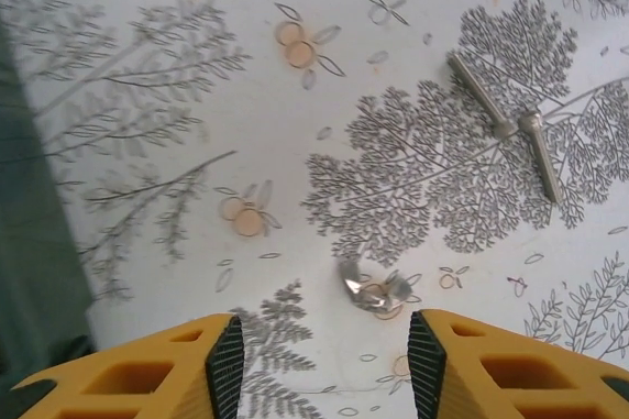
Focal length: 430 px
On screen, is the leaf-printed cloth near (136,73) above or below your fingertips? Above
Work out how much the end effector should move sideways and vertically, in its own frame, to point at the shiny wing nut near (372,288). 0.018 meters right / 0.035 meters down
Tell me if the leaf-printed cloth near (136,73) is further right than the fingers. No
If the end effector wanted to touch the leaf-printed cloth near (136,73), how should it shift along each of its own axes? 0.064 meters left / 0.039 meters up / 0.075 meters forward
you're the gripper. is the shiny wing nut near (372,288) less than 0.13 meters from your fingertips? Yes
